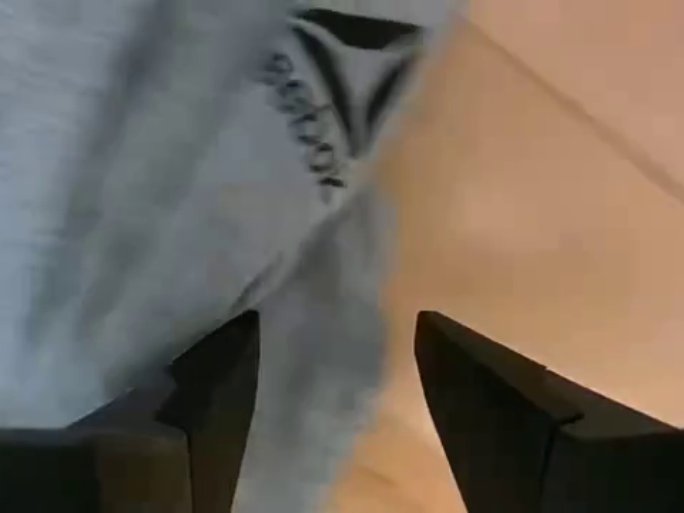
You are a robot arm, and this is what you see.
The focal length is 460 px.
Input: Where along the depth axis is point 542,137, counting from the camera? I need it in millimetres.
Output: Approximately 117 mm
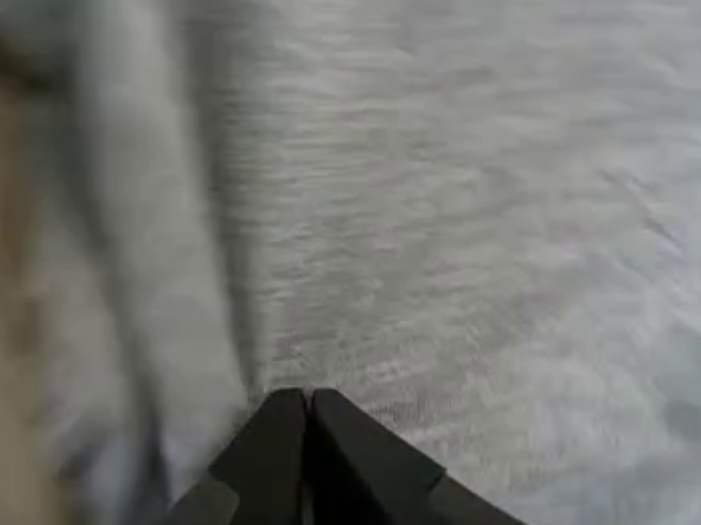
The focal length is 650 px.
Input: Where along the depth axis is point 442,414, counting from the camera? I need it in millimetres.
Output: Approximately 119 mm
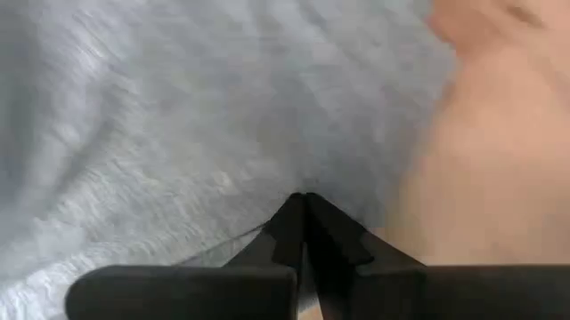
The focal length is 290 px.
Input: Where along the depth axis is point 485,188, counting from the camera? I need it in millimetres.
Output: Approximately 102 mm
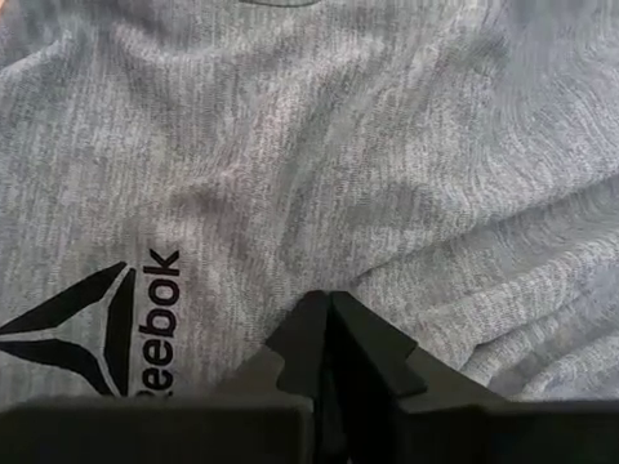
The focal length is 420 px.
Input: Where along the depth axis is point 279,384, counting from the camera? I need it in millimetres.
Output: Approximately 61 mm
